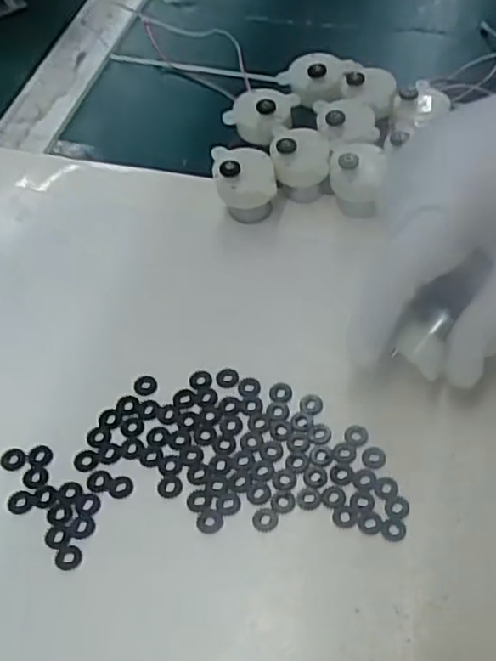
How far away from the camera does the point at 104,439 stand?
0.280 m

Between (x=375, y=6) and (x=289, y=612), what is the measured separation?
42.3 centimetres

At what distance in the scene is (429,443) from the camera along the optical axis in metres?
0.254

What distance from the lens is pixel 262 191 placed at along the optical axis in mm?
337

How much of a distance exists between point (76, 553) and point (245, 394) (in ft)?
0.334

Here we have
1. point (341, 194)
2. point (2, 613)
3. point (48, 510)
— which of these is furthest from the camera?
point (341, 194)

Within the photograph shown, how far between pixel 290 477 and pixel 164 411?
69mm

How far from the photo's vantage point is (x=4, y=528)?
26.0cm

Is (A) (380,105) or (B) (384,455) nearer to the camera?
(B) (384,455)

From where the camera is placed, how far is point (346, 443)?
0.855 feet

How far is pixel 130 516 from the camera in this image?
25.4cm

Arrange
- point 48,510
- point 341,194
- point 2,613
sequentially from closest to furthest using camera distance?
point 2,613 < point 48,510 < point 341,194

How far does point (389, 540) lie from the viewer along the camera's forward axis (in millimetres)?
230

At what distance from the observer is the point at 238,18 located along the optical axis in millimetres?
478

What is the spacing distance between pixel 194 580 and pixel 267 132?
25.0cm

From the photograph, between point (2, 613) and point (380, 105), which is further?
point (380, 105)

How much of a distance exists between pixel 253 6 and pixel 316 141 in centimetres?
17.6

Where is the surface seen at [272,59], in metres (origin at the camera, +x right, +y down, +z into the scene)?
(0.024, -0.185, 0.489)

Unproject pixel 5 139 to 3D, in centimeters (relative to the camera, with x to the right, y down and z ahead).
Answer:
(-13.9, -10.4, 42.4)

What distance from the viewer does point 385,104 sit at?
0.368 metres

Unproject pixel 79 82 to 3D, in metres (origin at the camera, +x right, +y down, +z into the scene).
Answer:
(-0.102, -0.149, 0.459)

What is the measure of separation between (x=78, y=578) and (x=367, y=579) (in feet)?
0.390

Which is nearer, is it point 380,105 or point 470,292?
point 470,292
